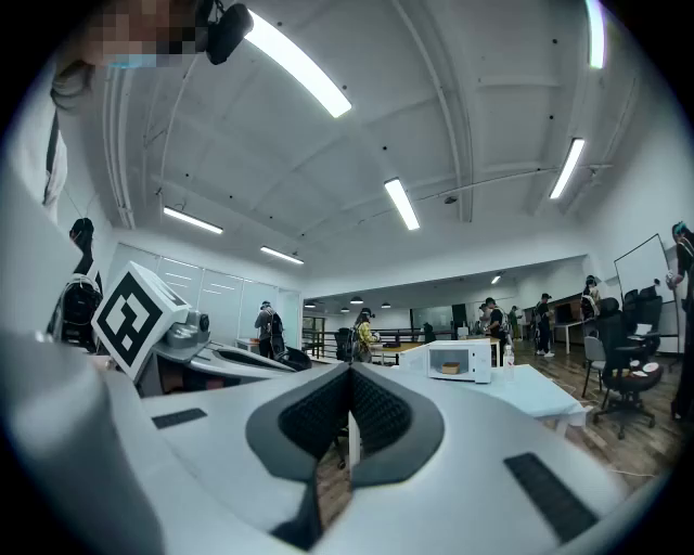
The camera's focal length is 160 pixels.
Which has the larger depth value, the spot at pixel (349, 311) or the container located at (451, 369)? spot at pixel (349, 311)
What depth would a depth sensor at the camera report for the spot at pixel (325, 304)? Answer in centimetres. Digits only. 640
How far is the spot at pixel (290, 289) from me, looking through this camera? Answer in centimetres. Digits only. 533
ok so the spot at pixel (286, 271) and the spot at pixel (389, 258), which one is further away from the camera in this shot spot at pixel (286, 271)
Nearer to camera: the spot at pixel (308, 291), or the spot at pixel (479, 241)? spot at pixel (479, 241)
Calculate the distance from the spot at pixel (479, 241) to the container located at (451, 369). Answer in centimetres. Digits only. 342
